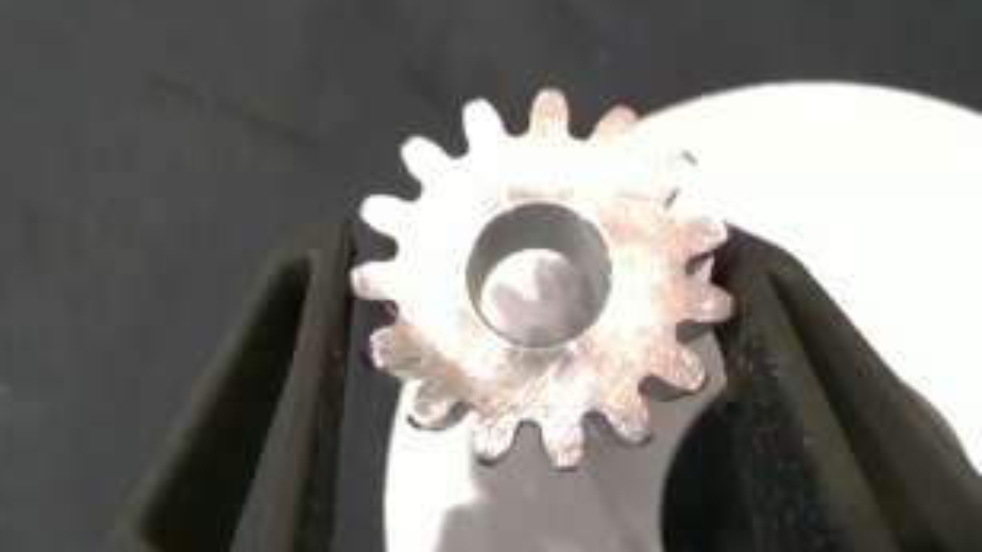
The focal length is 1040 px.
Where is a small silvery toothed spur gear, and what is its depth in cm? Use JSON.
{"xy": [543, 288], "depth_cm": 12.0}
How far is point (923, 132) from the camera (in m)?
0.162
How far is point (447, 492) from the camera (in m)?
0.168
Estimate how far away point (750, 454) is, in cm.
10.8
